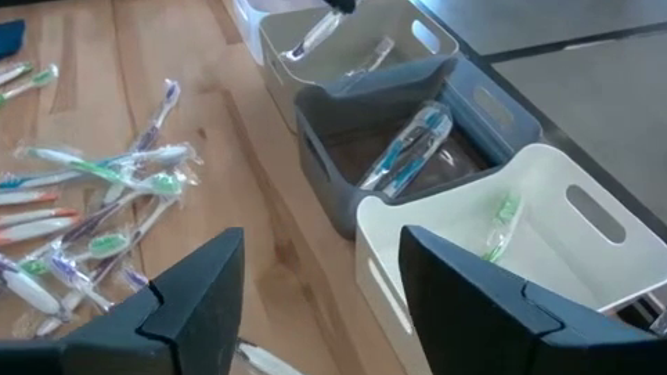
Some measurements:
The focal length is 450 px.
> how far ahead of the gripper tips is the white bin located at 598,259 along its axis
Report lengths in meters. Answer in a sentence.
Moving straight along its axis, the tool tip reaches the level of the white bin located at 598,259 after 0.218 m.
> State the distance between the gripper fingertips and the grey bin located at 352,122. Report lengths in meters. Answer in a sentence.
The distance from the fingertips to the grey bin located at 352,122 is 0.385 m.
> Relative to where the hand is now, is the white bin located at 598,259 left or right? Answer in a sentence.
From the hand's current position, the white bin located at 598,259 is to the right.
